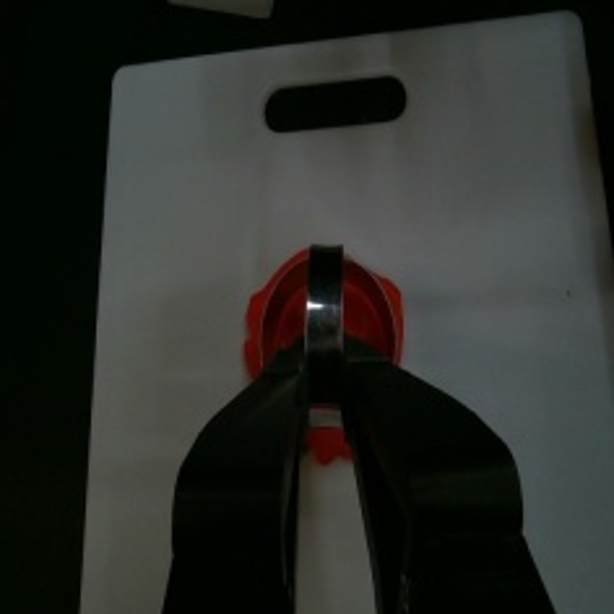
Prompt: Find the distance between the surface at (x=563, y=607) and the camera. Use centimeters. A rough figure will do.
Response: 19 cm

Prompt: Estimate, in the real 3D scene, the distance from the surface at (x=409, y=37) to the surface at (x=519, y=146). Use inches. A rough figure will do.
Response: 3 in

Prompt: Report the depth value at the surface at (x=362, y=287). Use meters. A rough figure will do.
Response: 0.20 m

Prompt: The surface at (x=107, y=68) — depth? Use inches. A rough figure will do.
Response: 11 in

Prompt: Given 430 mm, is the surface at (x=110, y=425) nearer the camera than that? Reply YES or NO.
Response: YES

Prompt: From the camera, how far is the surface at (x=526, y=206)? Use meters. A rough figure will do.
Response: 0.22 m

